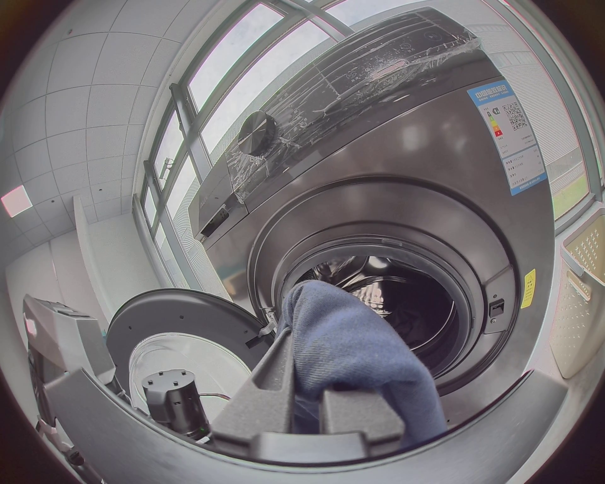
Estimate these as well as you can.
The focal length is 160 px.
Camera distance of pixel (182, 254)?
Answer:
2145 millimetres
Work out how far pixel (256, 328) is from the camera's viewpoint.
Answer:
298 millimetres
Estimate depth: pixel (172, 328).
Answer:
236 millimetres
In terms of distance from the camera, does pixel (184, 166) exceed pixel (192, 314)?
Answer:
yes
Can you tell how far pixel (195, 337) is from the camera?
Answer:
249 millimetres
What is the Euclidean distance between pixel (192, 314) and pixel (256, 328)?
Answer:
127 millimetres
